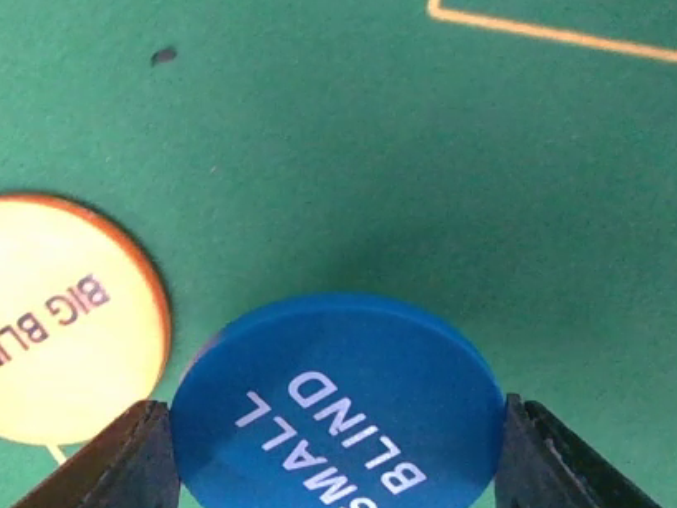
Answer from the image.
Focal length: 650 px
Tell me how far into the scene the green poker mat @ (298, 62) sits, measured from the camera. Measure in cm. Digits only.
10.4

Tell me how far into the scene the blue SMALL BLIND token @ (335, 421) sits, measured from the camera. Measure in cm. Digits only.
9.2

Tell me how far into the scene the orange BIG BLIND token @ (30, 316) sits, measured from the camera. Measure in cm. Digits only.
11.6

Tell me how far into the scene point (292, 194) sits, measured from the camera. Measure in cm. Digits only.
11.2

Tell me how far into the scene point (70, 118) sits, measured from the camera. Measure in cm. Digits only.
10.8

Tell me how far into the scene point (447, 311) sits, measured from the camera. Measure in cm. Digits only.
11.9

